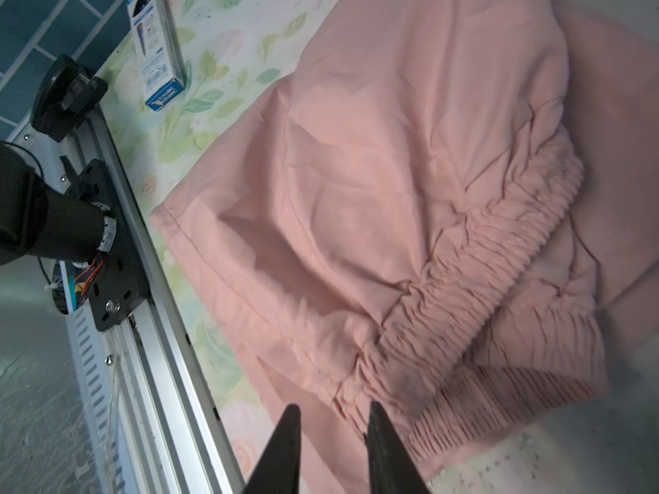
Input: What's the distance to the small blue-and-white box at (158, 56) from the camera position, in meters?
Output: About 0.332 meters.
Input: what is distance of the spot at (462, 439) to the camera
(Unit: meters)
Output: Maybe 0.143 meters.
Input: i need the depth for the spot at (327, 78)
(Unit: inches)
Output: Roughly 7.2 inches.
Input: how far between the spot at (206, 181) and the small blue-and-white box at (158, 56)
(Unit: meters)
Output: It's about 0.243 meters.
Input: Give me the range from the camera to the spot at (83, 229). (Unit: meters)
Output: That's 0.280 meters.
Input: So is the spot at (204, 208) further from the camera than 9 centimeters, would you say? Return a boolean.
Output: true
